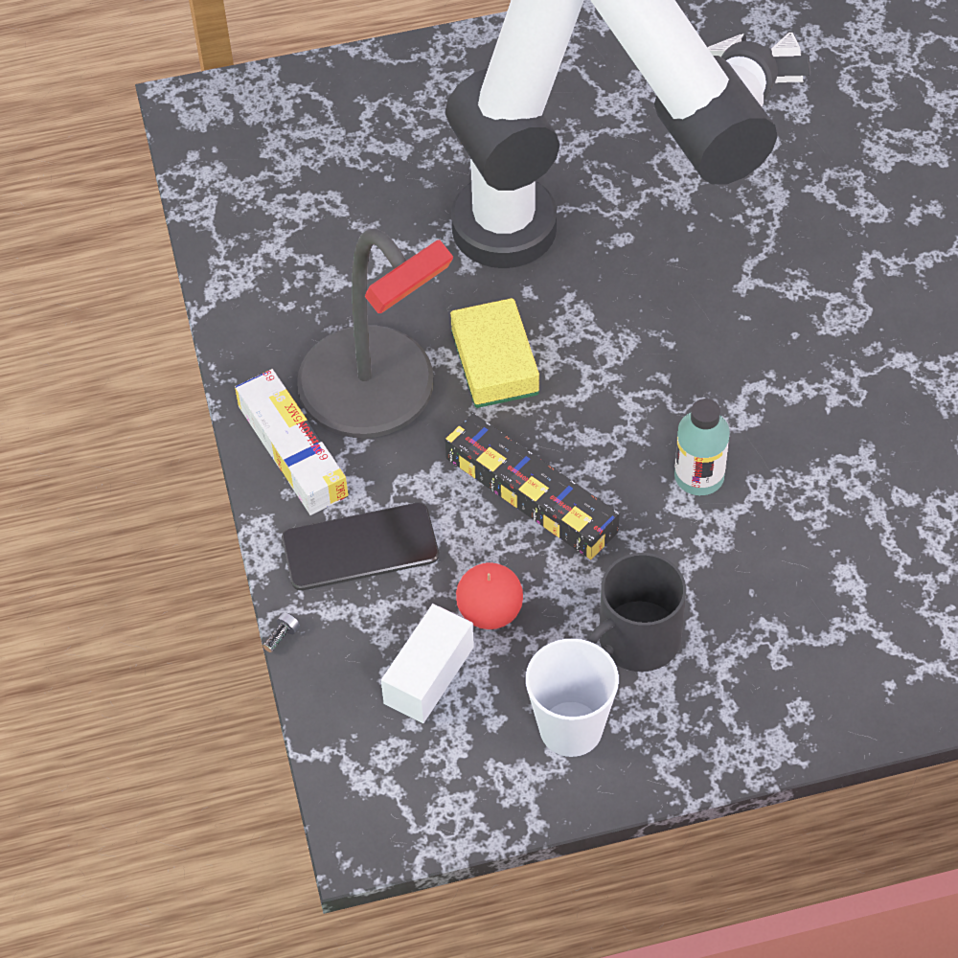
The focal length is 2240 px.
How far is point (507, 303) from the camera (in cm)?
248.9
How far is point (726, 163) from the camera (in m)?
2.336
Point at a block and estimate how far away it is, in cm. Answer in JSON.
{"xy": [427, 663], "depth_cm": 221.7}
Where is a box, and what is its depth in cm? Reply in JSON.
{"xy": [532, 486], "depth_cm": 235.0}
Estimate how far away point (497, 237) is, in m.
2.548
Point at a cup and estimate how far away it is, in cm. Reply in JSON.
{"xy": [571, 693], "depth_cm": 223.0}
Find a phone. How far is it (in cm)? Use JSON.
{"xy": [359, 546], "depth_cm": 234.7}
